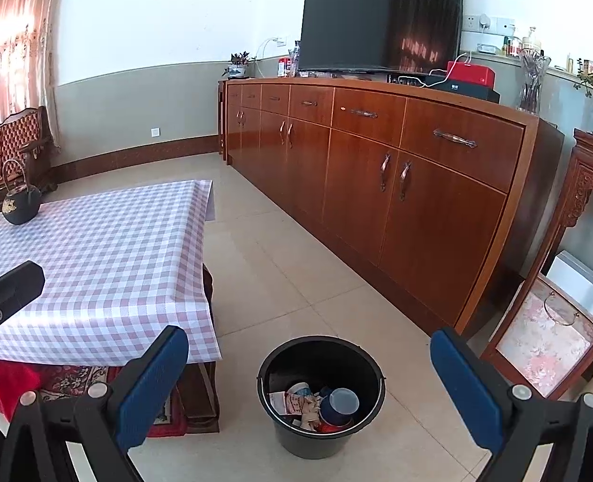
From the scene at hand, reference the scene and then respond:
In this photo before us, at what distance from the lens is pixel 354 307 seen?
1.04 meters

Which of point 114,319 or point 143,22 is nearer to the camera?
point 114,319

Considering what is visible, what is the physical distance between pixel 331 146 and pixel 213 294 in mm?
758

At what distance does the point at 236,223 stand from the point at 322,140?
0.65m

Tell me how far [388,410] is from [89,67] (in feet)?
10.74

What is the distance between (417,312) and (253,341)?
564 millimetres

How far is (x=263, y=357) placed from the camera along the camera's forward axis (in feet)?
2.72

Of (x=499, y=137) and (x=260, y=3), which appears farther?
(x=260, y=3)

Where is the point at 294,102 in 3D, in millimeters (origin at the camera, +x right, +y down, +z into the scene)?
(-17, -688, 1332)

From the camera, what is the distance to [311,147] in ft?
4.23

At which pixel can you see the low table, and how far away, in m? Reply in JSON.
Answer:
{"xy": [106, 259], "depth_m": 0.453}

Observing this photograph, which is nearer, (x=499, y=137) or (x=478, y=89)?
(x=499, y=137)

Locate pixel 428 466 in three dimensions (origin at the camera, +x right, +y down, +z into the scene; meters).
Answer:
(0.324, 0.567, 0.511)

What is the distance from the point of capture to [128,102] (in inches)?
87.64

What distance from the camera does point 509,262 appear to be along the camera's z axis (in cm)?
71.8

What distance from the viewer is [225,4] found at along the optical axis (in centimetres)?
215.4

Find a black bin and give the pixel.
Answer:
(322, 396)

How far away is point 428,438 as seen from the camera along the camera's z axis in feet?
1.91

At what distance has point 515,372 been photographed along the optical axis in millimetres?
626

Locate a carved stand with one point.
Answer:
(589, 259)
